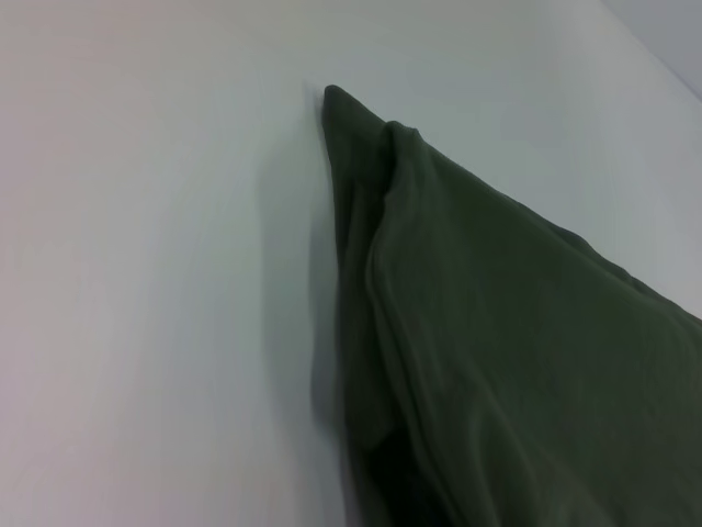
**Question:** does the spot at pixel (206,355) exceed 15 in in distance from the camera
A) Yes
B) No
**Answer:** B

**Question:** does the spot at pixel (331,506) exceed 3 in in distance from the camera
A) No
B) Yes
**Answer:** B

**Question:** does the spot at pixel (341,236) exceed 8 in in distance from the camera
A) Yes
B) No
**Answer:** A

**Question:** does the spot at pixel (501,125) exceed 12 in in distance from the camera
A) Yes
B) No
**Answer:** A

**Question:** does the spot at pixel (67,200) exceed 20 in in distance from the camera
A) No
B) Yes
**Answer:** A

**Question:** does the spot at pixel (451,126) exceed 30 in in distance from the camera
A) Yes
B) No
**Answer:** B

